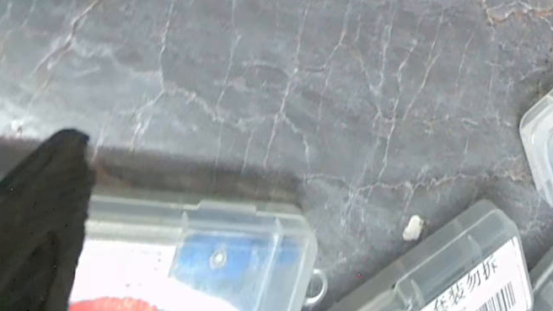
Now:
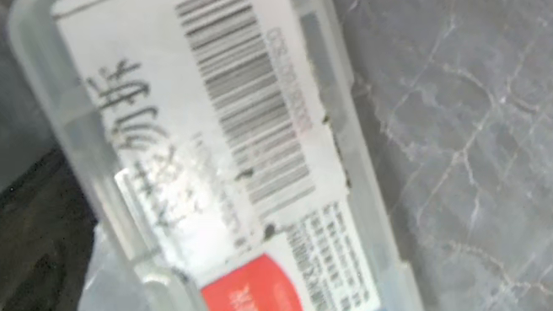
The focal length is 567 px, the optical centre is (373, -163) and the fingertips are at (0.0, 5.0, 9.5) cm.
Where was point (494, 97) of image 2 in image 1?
[289, 70]
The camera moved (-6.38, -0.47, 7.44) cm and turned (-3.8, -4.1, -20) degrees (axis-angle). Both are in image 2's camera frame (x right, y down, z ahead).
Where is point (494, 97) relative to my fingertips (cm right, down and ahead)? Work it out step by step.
In image 1: (289, 70)
Lens distortion: small
With the camera's turn undone = (289, 70) rotated by (3.8, 4.1, 20) degrees = (265, -9)
Disparity in x = 265 - 494 = -229 px
Pixels from centre = 265 - 373 = -108 px
Depth = (focal length × move right - pixels from centre × move ahead) / disparity = (567 × (-6.38) - (-108) × 7.44) / (-229) = (-3617.46 - (-803.52)) / (-229) = -2813.94 / (-229) = 12.3 cm
Right of the camera ≈ 2.6 cm
Down from the camera ≈ 5.3 cm
From the fingertips = (right, down, depth) - fingertips = (2.6, 5.3, 12.3) - (0.0, 5.0, 9.5) = (2.6, 0.3, 2.8) cm
Would closing now pinch that exact spot? no
